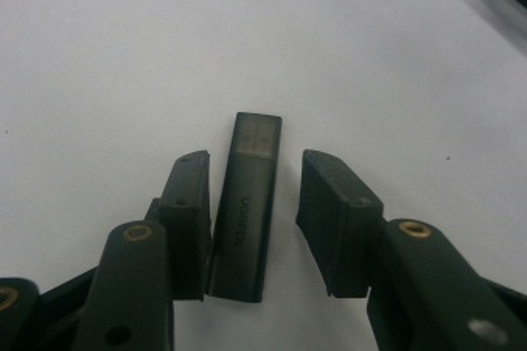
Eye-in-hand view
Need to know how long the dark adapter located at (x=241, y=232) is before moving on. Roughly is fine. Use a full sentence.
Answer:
Tip to tip, the dark adapter located at (x=241, y=232) measures about 6 cm.
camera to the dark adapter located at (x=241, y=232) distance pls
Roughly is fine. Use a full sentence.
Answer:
From where the picture was taken, the dark adapter located at (x=241, y=232) is about 11 cm away.
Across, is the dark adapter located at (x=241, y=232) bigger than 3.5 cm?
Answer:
no
